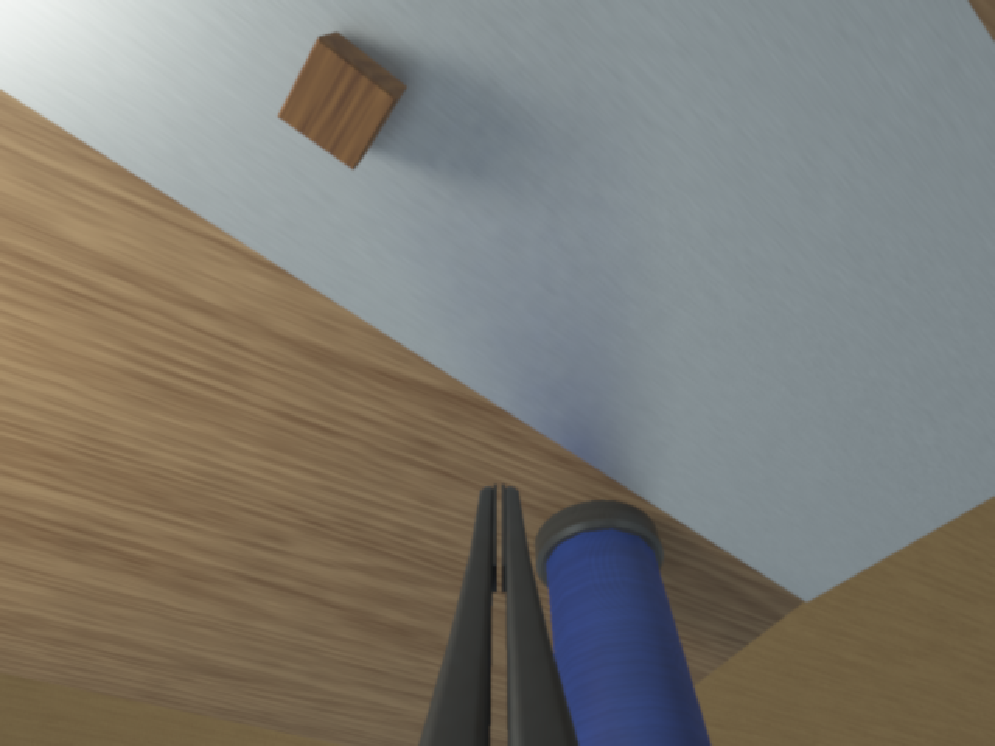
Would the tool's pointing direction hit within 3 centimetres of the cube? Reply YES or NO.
NO

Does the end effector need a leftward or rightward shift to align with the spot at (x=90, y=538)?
left

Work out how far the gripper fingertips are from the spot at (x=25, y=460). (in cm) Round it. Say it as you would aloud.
thirty-nine centimetres

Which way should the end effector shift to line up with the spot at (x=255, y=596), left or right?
left

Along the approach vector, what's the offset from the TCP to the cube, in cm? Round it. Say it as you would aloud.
sixteen centimetres

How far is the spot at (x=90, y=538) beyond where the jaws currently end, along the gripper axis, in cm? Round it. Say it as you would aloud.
nineteen centimetres

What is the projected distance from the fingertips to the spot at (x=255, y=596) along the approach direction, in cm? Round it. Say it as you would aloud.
nineteen centimetres

